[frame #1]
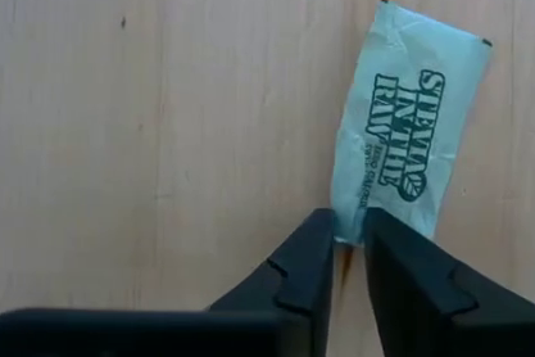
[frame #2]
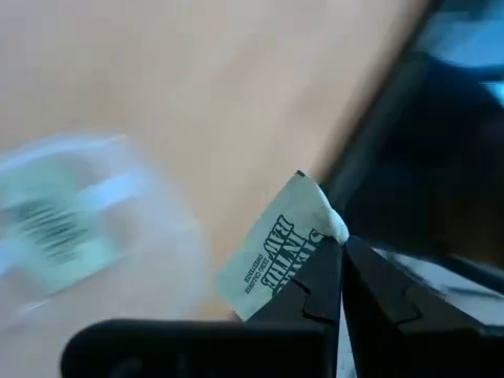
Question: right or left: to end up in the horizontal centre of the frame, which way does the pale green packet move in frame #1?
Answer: Left

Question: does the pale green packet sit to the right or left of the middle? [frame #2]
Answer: Left

